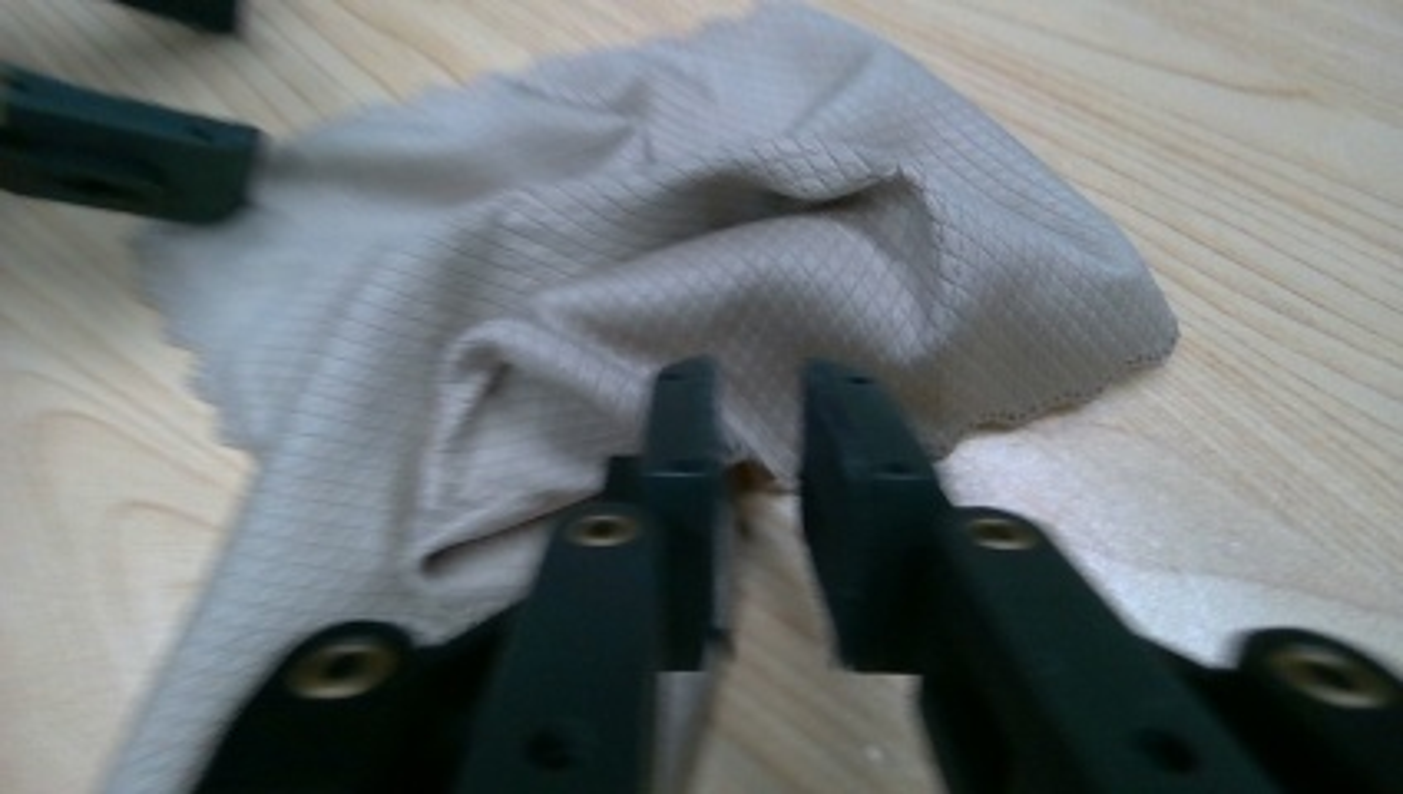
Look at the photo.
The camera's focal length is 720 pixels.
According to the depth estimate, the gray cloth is 14.2 centimetres from the camera.
